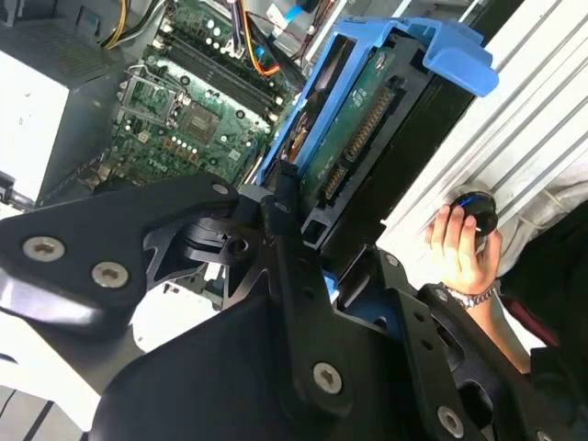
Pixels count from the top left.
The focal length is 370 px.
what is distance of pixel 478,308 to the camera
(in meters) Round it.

0.58 m

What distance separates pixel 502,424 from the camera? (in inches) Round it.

3 in

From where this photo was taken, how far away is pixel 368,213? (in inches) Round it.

5 in

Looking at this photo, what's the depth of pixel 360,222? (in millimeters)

127 mm

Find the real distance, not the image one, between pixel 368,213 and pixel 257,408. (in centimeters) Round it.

8 cm

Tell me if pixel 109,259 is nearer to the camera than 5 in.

Yes

